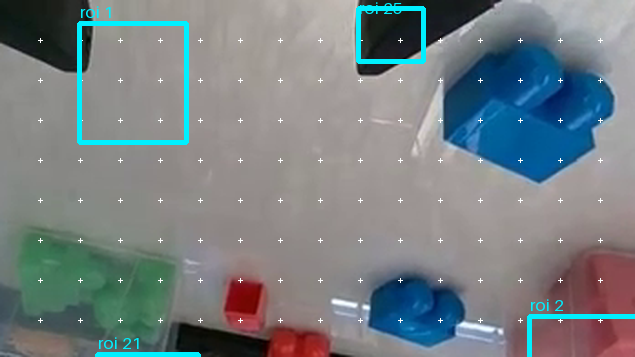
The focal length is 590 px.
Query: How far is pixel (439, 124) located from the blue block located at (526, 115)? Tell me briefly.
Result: Somewhere around 6.8 cm.
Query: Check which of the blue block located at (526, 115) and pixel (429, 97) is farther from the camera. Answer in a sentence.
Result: It's pixel (429, 97).
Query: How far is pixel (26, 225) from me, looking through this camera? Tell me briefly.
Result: Approximately 51.9 cm.
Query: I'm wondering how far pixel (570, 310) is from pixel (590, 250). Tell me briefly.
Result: Looks like 4.7 cm.
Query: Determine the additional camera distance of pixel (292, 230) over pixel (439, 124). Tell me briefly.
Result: 12.0 cm more distance.
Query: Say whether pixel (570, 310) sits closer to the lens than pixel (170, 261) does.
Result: Yes
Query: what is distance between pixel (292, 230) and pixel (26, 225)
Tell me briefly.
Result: Around 24.7 cm, point to point.
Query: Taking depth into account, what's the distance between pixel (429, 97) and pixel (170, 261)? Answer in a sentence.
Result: It comes to 30.7 cm.
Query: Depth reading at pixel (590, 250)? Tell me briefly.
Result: Estimated at 42.5 cm.
